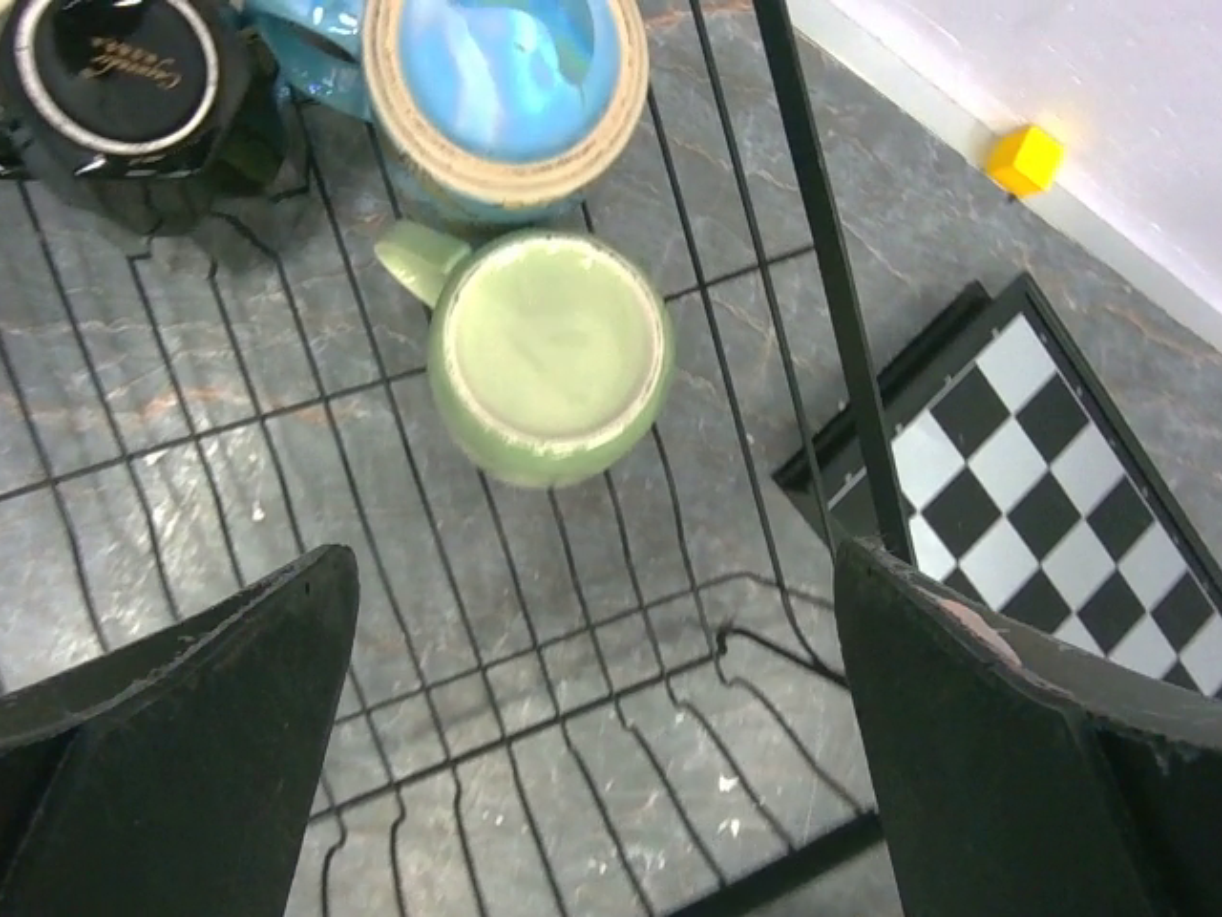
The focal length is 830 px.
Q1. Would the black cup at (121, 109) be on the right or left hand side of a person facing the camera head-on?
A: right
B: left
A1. A

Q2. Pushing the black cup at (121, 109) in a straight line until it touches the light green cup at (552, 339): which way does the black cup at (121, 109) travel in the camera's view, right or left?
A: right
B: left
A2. A

